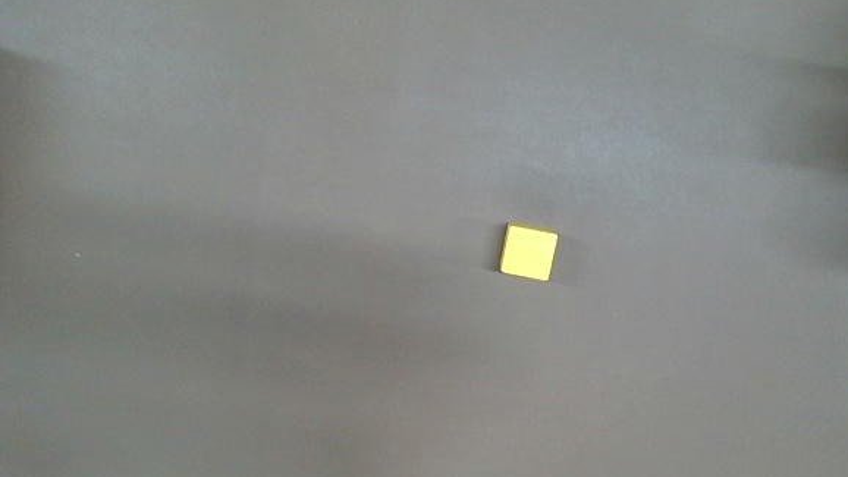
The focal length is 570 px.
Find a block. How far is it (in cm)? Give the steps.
Pixel: (528, 251)
Edges: (501, 247), (553, 257)
Size in pixels = √((553 - 501)² + (257 - 247)²) = 53 px
Physical size ≈ 5.4 cm
Depth = focal length · physical size / size in pixels = 570 · 5.4 / 53 = 58.1 cm
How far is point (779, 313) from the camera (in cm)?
62.6
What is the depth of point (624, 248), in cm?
61.9
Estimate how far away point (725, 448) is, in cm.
66.2
